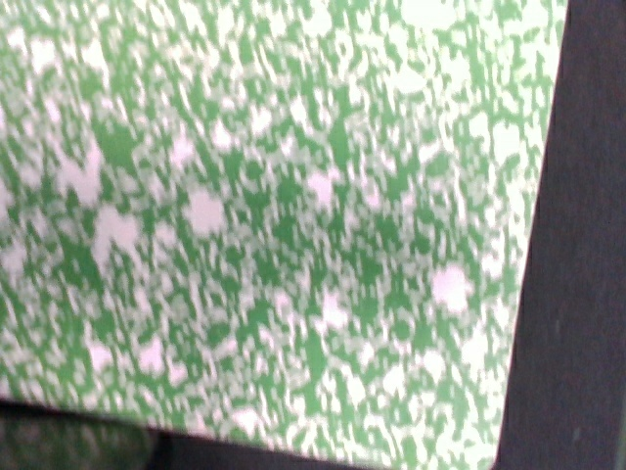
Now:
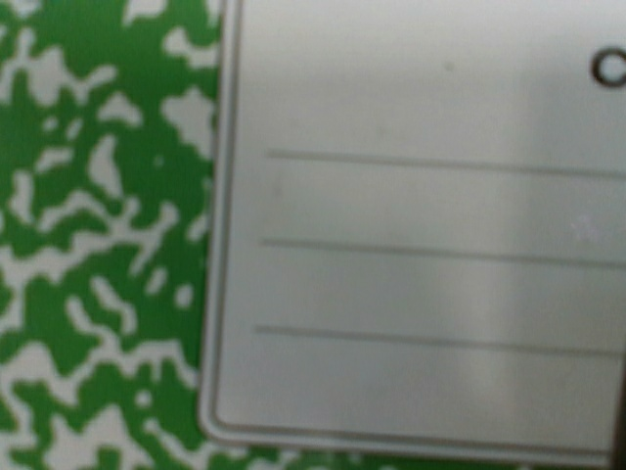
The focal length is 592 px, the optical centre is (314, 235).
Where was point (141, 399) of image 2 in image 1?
out of view
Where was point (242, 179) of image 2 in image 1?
out of view
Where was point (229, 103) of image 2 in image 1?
out of view
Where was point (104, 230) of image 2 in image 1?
out of view
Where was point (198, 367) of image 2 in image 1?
out of view
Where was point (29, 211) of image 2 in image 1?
out of view
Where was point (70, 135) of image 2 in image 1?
out of view
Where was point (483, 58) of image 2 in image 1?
out of view
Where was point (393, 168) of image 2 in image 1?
out of view
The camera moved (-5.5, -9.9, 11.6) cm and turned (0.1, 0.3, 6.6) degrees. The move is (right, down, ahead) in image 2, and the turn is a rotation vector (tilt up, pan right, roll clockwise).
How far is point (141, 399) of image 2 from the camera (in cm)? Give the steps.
In image 1: out of view, so can't triangulate
Estimated depth ≈ 4.8 cm
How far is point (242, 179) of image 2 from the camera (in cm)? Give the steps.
In image 1: out of view, so can't triangulate
Estimated depth ≈ 4.8 cm
